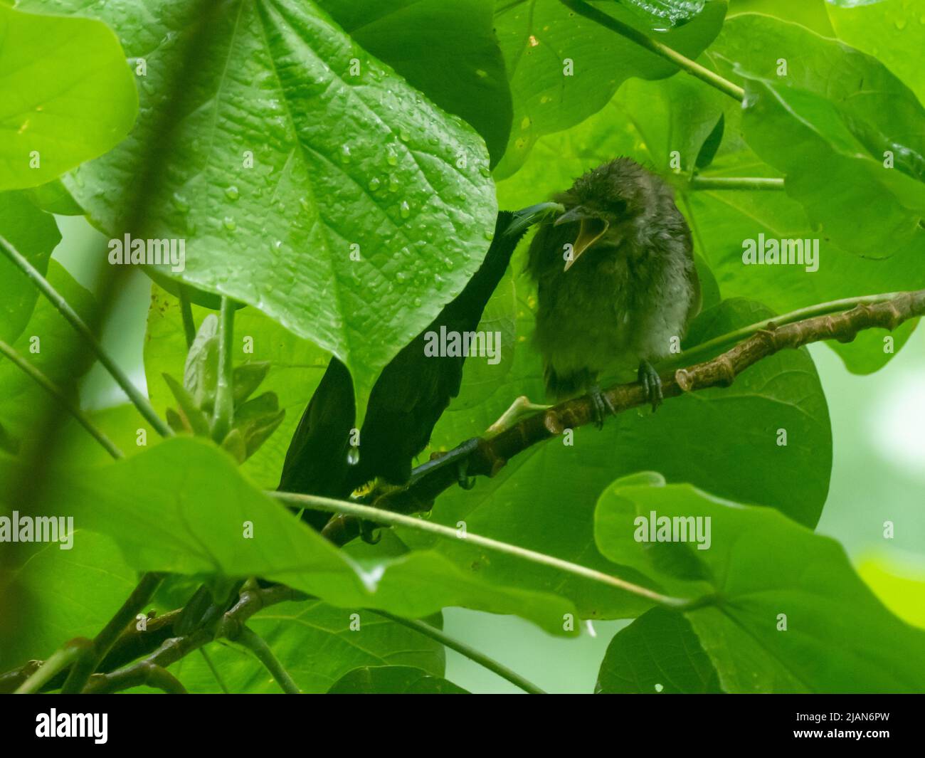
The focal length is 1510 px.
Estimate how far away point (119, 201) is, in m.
0.422
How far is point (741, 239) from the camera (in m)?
0.635
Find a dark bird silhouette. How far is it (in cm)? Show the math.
Position in the image: (394, 394)
Edges: (302, 517), (552, 206)
Size in pixels = sqrt((552 - 302)^2 + (517 - 206)^2) = 399 px
Real size: about 16.8 cm
Distance from the camera = focal length * real size / size in pixels = 1510 * 16.8 / 399 = 63.6 cm
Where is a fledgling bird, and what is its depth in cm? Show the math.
Position in the image: (612, 281)
Edges: (598, 424), (631, 159)
Size in pixels = sqrt((631 - 598)^2 + (424 - 159)^2) = 267 px
Real size: about 12.9 cm
Distance from the camera = focal length * real size / size in pixels = 1510 * 12.9 / 267 = 73.0 cm
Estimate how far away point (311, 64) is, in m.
0.459
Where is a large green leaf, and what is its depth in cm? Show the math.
Position in the image: (635, 445)
Edges: (403, 538), (824, 404)
Size in pixels = sqrt((824 - 403)^2 + (538 - 404)^2) = 442 px
Real size: about 17.2 cm
Distance from the camera = focal length * real size / size in pixels = 1510 * 17.2 / 442 = 58.8 cm
